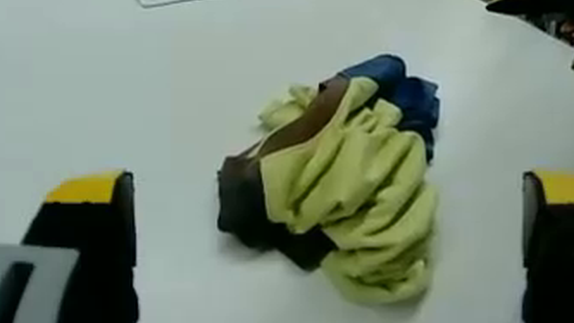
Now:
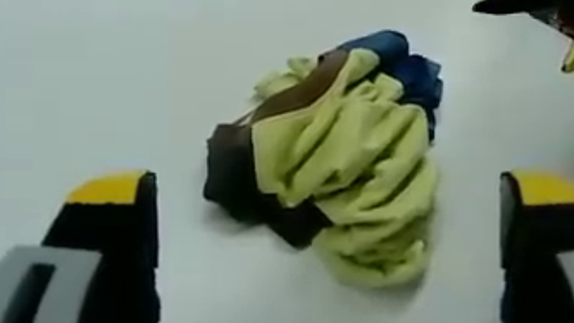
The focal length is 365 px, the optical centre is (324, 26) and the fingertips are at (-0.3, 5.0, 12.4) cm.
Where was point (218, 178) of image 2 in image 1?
[230, 210]
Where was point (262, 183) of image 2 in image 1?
[272, 213]
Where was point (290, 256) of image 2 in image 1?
[300, 278]
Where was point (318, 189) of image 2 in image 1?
[324, 217]
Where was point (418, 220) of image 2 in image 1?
[417, 242]
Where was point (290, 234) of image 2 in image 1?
[300, 257]
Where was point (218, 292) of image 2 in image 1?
[234, 314]
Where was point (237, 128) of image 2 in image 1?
[244, 161]
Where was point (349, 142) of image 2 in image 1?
[351, 173]
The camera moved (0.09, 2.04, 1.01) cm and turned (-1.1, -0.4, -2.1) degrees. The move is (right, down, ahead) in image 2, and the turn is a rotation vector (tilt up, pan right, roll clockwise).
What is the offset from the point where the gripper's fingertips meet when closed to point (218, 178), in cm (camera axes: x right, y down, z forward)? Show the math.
Match in image 1: (230, 210)
Lens distortion: too large to triangulate
Depth by eye ≈ 21.0 cm
Right of the camera ≈ -6.8 cm
Down from the camera ≈ 9.7 cm
Offset = (right, down, depth) - fingertips = (-6.8, 9.7, 21.0) - (-0.3, 5.0, 12.4) = (-6.5, 4.7, 8.6) cm
If I closed now, would that point be between the fingertips? no
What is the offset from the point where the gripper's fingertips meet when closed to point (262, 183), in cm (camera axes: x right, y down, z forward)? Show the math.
Match in image 1: (272, 213)
Lens distortion: too large to triangulate
Depth by eye ≈ 20.9 cm
Right of the camera ≈ -3.8 cm
Down from the camera ≈ 9.8 cm
Offset = (right, down, depth) - fingertips = (-3.8, 9.8, 20.9) - (-0.3, 5.0, 12.4) = (-3.5, 4.8, 8.5) cm
If I closed now, would that point be between the fingertips? no
